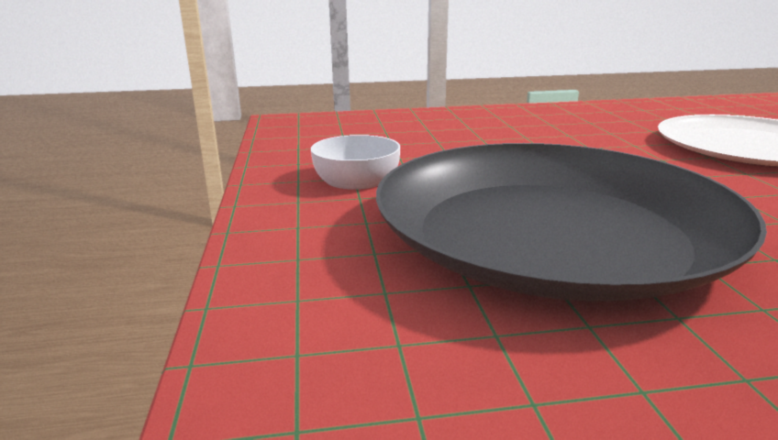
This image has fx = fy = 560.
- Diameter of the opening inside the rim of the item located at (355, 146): 0.066 m
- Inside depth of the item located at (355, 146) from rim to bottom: 0.020 m
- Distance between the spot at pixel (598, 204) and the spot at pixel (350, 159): 0.196 m
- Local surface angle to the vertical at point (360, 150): 16°
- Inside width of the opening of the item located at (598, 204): 0.207 m
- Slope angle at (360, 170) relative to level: 84°
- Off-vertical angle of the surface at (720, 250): 55°
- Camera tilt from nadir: 66°
